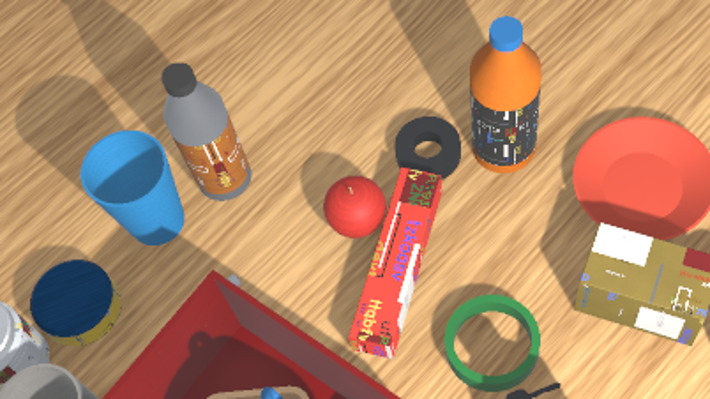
Question: distance from point (640, 82) to the box at (647, 283) in millimetres? No need to be exact.
Answer: ~280 millimetres.

Question: what depth is point (336, 189) at
In millimetres, please. No need to be exact.
Answer: ~1065 millimetres.

Question: Camera distance of the box at (647, 283) in millimetres? No need to be exact.
Answer: ~963 millimetres.

Question: Which one is more in the foreground, point (345, 378) or point (640, 82)?
Answer: Point (345, 378).

Question: distance camera point (154, 158)
In millimetres, please. No need to be exact.
Answer: ~1084 millimetres.

Question: Compute the depth of point (309, 267) in camera coordinates. In millimetres, please. No need to be exact.
Answer: ~1090 millimetres.

Question: How far does point (447, 346) lie from the point of view of this shot in millimetres? No need to be exact.
Answer: ~1005 millimetres.

